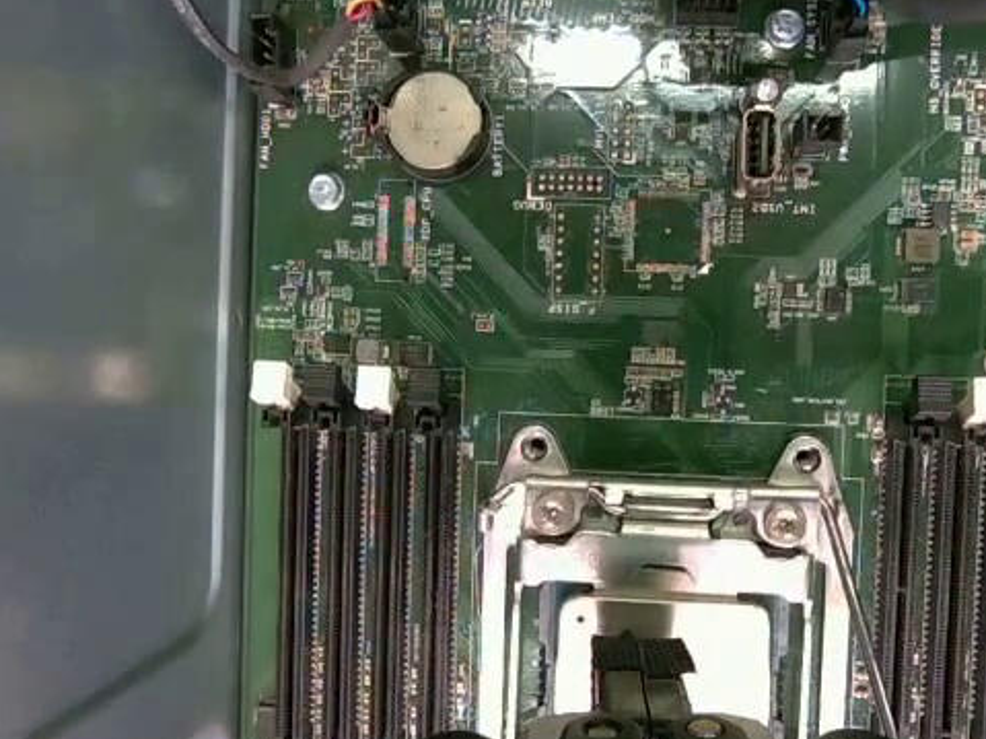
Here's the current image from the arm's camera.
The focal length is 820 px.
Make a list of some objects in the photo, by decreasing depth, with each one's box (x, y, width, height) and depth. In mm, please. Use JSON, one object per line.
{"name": "black RAM slot", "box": [416, 430, 43, 305], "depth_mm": 169}
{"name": "black RAM slot", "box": [873, 438, 35, 266], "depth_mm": 164}

